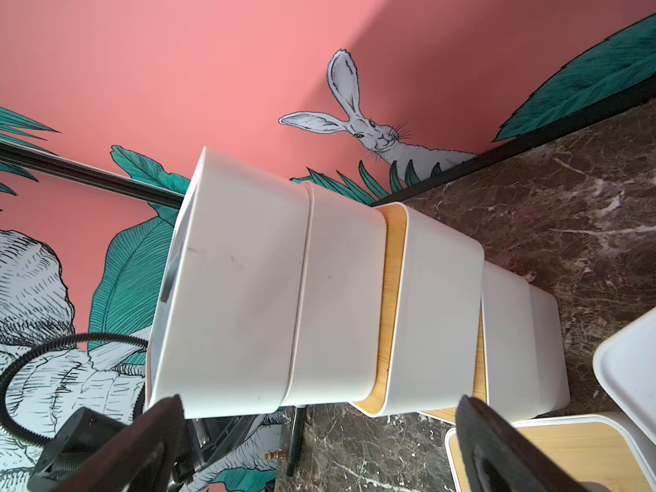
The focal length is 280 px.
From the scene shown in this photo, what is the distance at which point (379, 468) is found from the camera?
49.1cm

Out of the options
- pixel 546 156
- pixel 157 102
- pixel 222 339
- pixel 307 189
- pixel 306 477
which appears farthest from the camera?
pixel 306 477

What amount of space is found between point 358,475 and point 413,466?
0.142m

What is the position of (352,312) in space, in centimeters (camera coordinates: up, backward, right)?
(-3.8, -16.9, 1.5)

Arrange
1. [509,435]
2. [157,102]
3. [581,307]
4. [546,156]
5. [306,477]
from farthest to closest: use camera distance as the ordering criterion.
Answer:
[306,477]
[157,102]
[546,156]
[581,307]
[509,435]

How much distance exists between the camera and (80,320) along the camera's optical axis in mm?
626

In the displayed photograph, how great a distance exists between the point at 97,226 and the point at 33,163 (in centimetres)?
17.6

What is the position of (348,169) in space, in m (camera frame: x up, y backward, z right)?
(0.144, -0.571, 0.041)

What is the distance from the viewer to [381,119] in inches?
17.09

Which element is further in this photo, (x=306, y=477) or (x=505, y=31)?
(x=306, y=477)

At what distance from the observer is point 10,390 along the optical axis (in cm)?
54.4

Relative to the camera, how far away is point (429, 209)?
0.524m

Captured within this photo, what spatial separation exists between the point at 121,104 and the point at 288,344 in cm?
53.8

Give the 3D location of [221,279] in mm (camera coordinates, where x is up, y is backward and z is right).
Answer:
(-15, -131, -52)

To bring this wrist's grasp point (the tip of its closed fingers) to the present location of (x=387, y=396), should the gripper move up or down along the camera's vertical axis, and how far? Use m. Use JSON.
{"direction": "down", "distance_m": 0.029}

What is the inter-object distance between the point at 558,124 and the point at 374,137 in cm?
25.0

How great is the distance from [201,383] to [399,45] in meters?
0.359

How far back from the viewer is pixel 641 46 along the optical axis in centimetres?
30.3

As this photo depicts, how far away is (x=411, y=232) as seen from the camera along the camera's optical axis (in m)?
0.190

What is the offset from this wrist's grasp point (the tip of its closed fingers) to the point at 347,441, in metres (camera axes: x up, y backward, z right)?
(-0.328, -0.475, 0.043)

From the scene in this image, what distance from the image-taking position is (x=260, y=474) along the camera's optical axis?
79.4 centimetres

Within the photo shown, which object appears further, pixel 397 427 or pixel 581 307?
pixel 397 427

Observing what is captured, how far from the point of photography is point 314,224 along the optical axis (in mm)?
167

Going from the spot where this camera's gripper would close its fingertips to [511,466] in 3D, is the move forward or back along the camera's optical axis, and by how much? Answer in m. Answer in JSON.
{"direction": "back", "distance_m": 0.025}

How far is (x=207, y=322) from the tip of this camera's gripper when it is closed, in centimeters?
6.3

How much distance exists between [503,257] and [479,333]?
22.6cm

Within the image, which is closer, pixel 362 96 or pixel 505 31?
pixel 505 31
